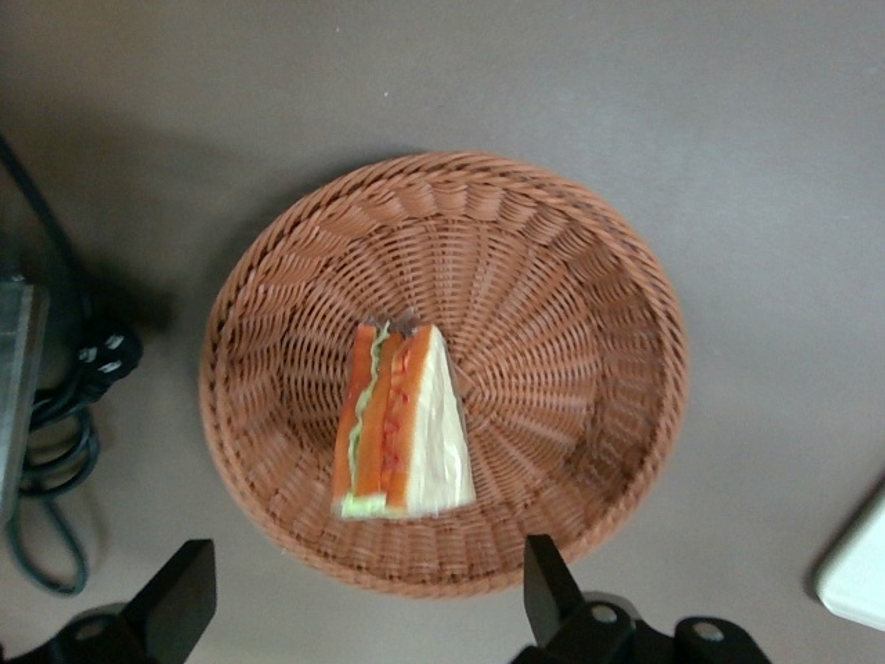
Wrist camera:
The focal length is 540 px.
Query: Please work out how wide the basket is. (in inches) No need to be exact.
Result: 11 in.
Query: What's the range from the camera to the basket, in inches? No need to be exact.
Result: 14 in.
